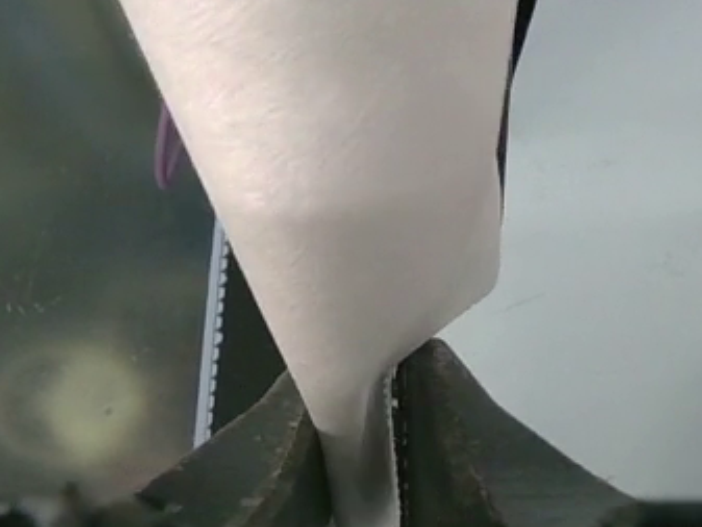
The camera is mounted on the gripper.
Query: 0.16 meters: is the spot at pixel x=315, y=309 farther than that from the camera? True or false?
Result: False.
